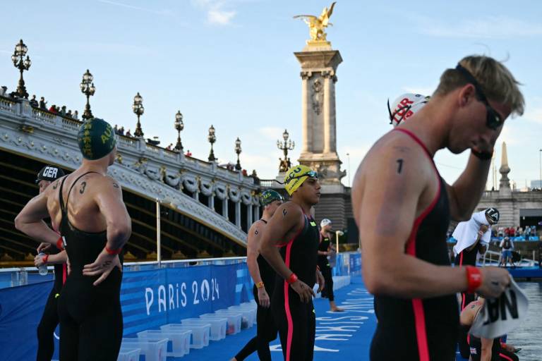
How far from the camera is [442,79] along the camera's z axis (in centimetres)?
303

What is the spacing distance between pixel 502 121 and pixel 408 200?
1.81 feet

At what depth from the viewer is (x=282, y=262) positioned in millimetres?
6340

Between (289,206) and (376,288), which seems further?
(289,206)

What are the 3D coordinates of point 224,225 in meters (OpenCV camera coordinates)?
(-3.25, 3.15, 54.03)

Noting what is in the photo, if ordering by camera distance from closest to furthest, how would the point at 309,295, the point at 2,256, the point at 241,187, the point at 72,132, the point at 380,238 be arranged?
the point at 380,238
the point at 309,295
the point at 72,132
the point at 2,256
the point at 241,187

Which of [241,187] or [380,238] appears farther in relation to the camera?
[241,187]

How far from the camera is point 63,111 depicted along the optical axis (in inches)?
1551

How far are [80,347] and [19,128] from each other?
31.8 metres

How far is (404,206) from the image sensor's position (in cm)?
272

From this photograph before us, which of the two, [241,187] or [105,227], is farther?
[241,187]

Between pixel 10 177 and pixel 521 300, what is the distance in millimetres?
41088

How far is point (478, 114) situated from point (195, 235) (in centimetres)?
5497

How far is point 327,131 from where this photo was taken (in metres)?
72.8

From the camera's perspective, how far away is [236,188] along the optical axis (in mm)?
64500

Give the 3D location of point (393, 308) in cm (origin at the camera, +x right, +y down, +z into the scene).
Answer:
(48, 50, 305)

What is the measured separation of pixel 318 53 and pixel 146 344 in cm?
6464

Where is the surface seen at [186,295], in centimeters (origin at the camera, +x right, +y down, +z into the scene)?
(-135, 185, 1254)

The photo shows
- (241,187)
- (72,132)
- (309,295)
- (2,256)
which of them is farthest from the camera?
(241,187)

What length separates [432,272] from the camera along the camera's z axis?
8.97ft

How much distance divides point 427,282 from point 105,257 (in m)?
2.54

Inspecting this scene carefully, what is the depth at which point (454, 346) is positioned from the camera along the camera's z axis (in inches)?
125

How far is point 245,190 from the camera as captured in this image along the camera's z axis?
2635 inches
